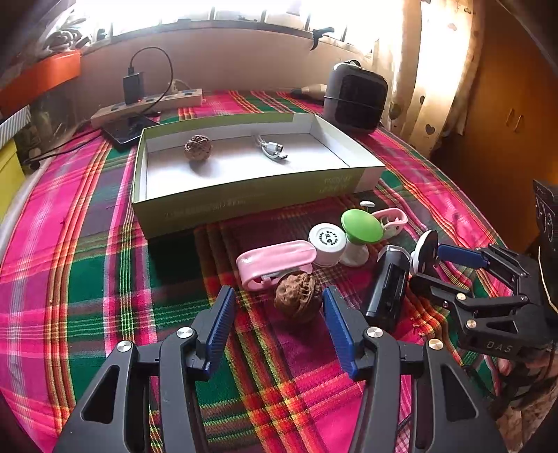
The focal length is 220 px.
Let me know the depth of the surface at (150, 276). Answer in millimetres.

124 millimetres

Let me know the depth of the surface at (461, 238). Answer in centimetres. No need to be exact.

21 centimetres

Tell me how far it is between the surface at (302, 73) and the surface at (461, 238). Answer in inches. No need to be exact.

24 inches

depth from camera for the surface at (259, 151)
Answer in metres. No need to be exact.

0.24 metres

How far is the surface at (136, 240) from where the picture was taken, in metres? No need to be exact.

0.14 metres

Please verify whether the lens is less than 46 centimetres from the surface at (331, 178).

yes

